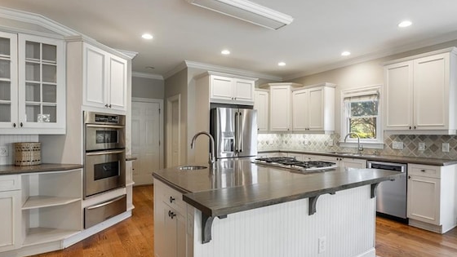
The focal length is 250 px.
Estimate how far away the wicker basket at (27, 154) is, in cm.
278.7
